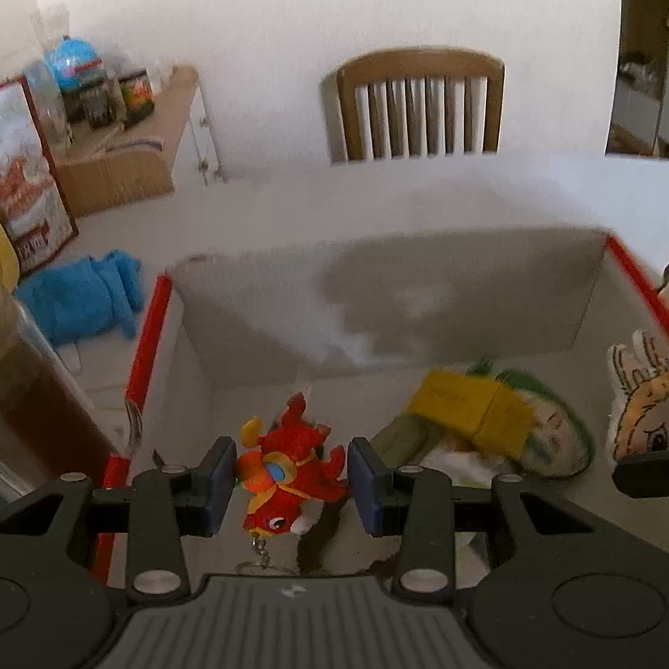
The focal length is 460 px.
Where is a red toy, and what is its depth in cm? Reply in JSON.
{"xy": [284, 470], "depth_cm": 14.2}
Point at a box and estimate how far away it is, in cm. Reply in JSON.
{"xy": [348, 325], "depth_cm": 28.8}
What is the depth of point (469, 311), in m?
0.280
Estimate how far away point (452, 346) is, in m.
0.302
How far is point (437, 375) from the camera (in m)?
0.266
